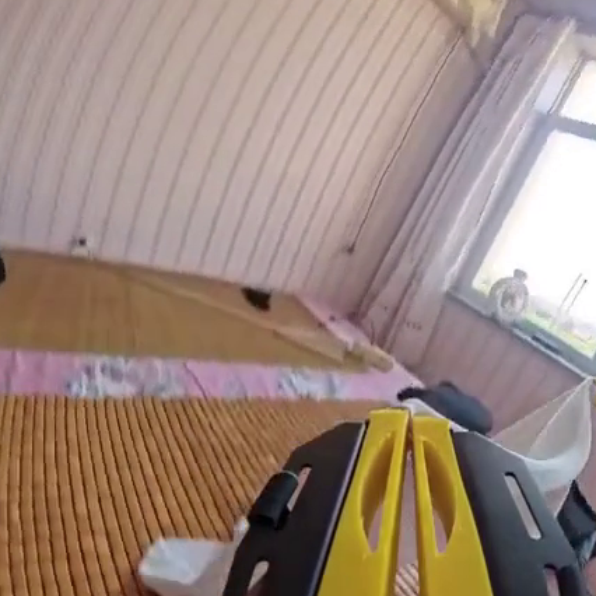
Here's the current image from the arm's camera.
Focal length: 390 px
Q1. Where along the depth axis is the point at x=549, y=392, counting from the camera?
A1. The camera is 144.7 centimeters from the point at x=549, y=392.

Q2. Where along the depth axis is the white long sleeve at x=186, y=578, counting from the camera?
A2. The camera is 46.4 centimeters from the white long sleeve at x=186, y=578.

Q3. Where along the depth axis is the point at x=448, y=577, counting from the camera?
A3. The camera is 5.6 centimeters from the point at x=448, y=577.

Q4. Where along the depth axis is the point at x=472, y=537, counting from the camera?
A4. The camera is 6.2 centimeters from the point at x=472, y=537.

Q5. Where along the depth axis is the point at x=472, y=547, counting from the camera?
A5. The camera is 6.0 centimeters from the point at x=472, y=547.

